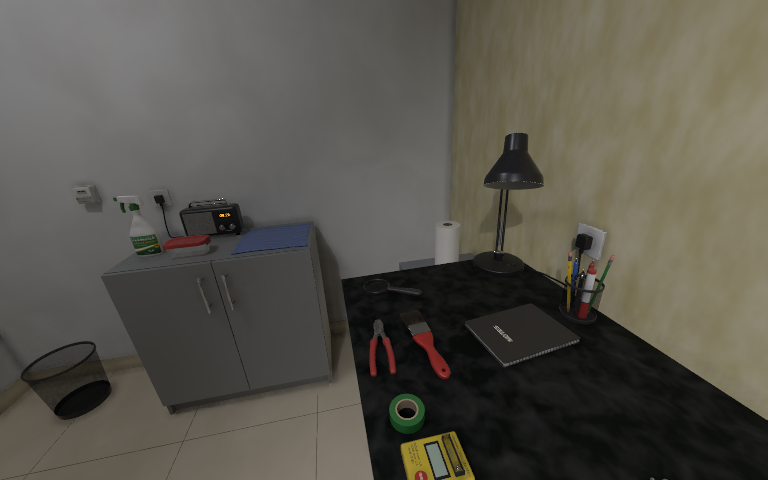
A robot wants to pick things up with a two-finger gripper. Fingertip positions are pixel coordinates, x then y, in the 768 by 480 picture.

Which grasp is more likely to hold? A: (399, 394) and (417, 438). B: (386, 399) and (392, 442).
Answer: A

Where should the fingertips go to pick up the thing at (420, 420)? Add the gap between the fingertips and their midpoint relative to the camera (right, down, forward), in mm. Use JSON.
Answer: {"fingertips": [[383, 415], [429, 415]], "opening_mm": 81, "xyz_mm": [41, 312, 510]}

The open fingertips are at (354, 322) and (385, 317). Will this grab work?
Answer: No

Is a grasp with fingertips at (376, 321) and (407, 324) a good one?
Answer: No

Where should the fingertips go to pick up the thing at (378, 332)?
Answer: [[366, 348], [394, 344]]

